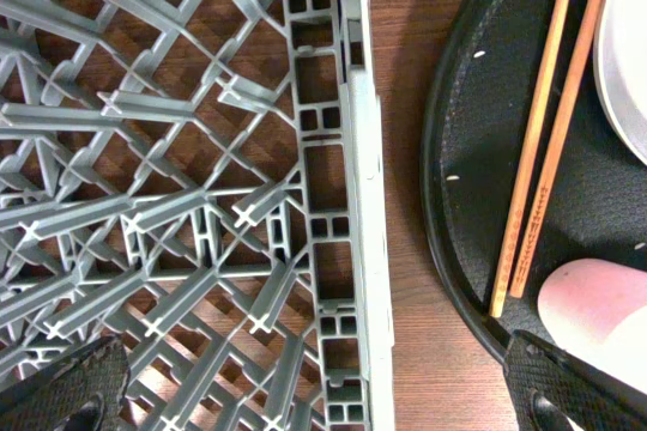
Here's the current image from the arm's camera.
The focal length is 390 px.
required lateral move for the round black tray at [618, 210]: right
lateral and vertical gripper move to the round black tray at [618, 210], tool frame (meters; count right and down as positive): [0.187, 0.030]
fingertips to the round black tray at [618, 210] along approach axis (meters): 0.147
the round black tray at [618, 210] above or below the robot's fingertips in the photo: above
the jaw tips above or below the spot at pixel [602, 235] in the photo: below
